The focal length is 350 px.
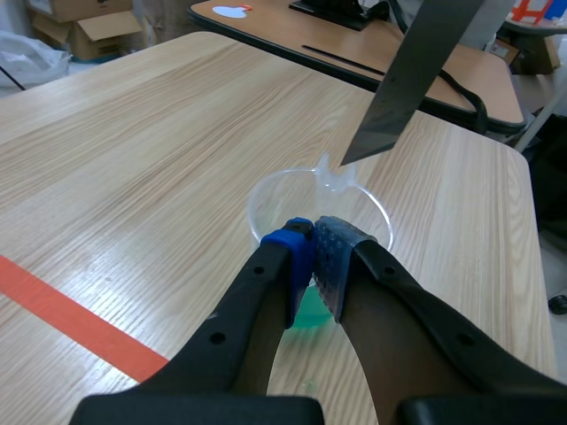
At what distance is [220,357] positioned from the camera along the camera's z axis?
0.206 feet

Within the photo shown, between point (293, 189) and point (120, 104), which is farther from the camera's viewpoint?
point (120, 104)

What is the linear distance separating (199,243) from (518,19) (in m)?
1.776

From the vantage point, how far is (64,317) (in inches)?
8.97

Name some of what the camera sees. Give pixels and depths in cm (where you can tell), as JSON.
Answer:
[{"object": "metal plate", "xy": [416, 72], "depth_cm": 16.8}, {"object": "beaker", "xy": [267, 189]}]

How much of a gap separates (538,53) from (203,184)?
2.100 metres

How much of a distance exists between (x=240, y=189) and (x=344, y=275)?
0.256m

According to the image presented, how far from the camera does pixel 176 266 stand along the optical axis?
0.895 feet

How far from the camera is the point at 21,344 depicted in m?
0.212

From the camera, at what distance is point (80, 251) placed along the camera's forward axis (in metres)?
0.265

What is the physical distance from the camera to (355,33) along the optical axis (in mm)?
794

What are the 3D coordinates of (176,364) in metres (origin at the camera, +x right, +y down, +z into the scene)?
(-0.019, 0.026, 0.061)

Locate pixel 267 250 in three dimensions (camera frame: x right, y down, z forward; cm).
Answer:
(-0.6, 0.9, 10.1)

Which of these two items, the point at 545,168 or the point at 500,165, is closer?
the point at 500,165

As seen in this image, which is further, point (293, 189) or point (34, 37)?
point (34, 37)

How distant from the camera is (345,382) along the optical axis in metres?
0.233

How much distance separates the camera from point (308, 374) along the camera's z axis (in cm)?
23.2

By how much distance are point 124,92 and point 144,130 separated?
0.088 meters
